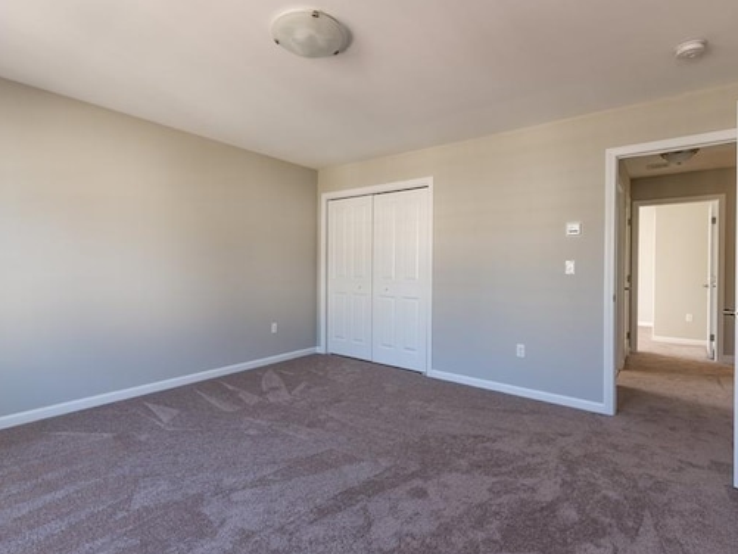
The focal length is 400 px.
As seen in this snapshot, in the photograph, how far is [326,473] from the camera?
2323mm

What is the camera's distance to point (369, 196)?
4885 millimetres

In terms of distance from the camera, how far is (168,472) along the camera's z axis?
235 cm

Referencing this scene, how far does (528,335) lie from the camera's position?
3626 mm

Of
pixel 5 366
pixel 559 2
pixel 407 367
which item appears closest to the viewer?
pixel 559 2

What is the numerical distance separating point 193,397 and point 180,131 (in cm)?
249

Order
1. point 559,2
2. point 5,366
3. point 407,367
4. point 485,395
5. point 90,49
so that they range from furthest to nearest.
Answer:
point 407,367, point 485,395, point 5,366, point 90,49, point 559,2

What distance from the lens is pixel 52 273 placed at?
10.2ft

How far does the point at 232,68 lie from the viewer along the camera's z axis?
8.45 ft

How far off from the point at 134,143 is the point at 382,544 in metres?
3.61

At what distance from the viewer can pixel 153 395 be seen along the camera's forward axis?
3653 millimetres

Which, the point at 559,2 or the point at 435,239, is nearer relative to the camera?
the point at 559,2

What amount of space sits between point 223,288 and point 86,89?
2083mm

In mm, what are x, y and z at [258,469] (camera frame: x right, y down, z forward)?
(-640, 1115, 2380)

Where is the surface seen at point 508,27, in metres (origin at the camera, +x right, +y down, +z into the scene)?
(0.75, -1.33, 2.07)

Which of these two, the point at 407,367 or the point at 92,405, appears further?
the point at 407,367

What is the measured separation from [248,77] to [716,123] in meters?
3.29

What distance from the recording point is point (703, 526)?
1.85m

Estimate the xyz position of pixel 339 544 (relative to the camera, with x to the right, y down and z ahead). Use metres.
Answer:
(-0.12, 1.13, 1.74)

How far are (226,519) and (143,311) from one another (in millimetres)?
2352

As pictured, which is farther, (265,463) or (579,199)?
(579,199)

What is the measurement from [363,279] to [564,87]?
9.76 ft

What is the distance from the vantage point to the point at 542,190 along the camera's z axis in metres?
3.53
